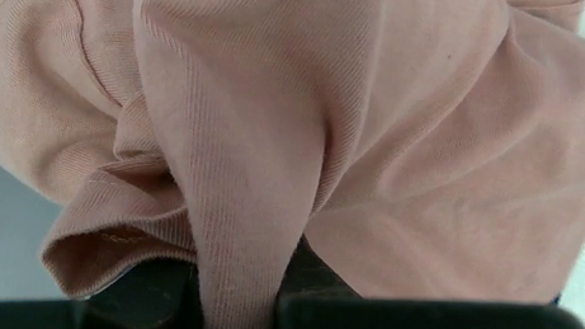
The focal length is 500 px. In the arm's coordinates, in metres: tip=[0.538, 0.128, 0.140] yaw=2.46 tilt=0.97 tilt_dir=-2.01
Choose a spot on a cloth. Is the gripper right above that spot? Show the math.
Cloth: at (355, 74)
Spot straight below the gripper: (250, 218)
Offset right in the picture ≈ 0.036 m
Offset up in the picture ≈ 0.037 m
Picture right, in the arm's axes = (cos(yaw), sin(yaw)) = (cos(2.46), sin(2.46)) = (-0.777, 0.630)
Picture up, in the arm's axes = (-sin(yaw), cos(yaw)) = (-0.630, -0.777)
Move = offset right × picture right + offset up × picture up = 0.036 × (-0.777, 0.630) + 0.037 × (-0.630, -0.777) = (-0.051, -0.006) m
Target = tip + move = (0.538, 0.128) + (-0.051, -0.006) = (0.487, 0.122) m
Length of the move = √((-0.051)² + (-0.006)²) = 0.051 m
Lined up (within 0.02 m)? 0.051 ≥ 0.02, so no
